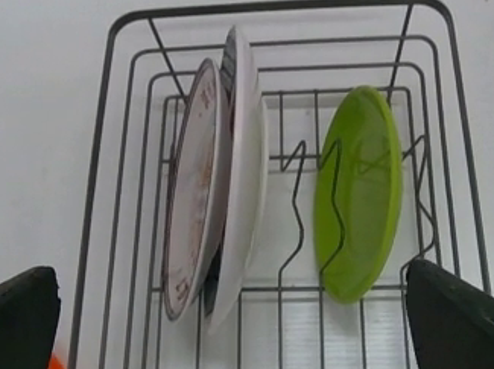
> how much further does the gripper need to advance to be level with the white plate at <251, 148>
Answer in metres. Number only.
0.141
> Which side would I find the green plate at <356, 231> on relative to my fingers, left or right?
right
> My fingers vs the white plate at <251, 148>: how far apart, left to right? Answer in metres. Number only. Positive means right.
0.006
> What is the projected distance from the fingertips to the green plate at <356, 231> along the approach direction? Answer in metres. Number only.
0.159
